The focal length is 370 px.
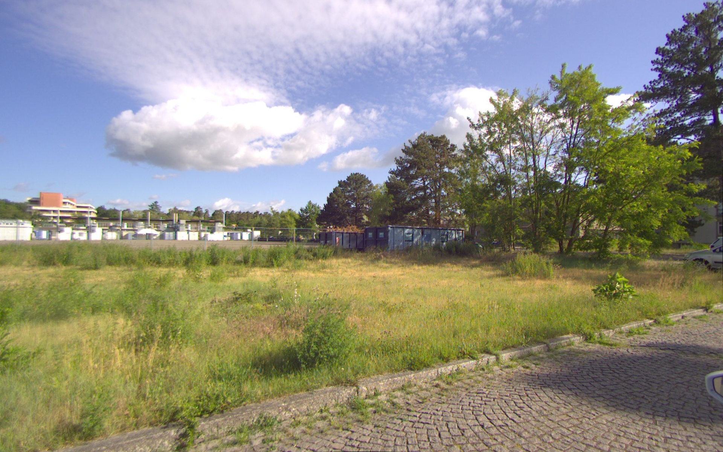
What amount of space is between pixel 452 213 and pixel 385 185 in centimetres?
1543

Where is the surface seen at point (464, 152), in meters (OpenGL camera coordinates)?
(6.36, 4.65, -23.53)

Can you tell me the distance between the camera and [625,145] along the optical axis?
17.1 m

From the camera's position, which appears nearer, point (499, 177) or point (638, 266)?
point (638, 266)

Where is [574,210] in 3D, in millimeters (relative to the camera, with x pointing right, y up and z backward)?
(11658, 951, -20540)

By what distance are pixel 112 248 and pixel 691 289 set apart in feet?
61.6

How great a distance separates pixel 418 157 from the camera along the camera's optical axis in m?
62.1

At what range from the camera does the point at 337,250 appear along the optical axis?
726 inches

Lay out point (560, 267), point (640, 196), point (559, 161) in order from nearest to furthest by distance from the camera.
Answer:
1. point (560, 267)
2. point (640, 196)
3. point (559, 161)

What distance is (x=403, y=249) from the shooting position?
65.7ft

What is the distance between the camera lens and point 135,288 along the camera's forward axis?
7.19m

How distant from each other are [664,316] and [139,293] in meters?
9.95

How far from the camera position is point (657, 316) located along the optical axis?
7071mm

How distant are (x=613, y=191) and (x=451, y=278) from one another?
37.7 feet

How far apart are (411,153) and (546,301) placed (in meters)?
55.1

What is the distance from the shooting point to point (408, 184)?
199ft

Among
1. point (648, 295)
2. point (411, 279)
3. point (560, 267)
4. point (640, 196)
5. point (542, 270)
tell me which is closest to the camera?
point (648, 295)

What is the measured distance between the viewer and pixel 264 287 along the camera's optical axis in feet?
30.4

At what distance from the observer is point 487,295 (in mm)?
8034

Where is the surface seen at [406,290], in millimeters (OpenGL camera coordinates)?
(1069, -1512, -9404)

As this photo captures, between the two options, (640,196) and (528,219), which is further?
(528,219)

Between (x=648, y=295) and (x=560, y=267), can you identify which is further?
(x=560, y=267)

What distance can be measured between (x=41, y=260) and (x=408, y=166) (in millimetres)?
53412
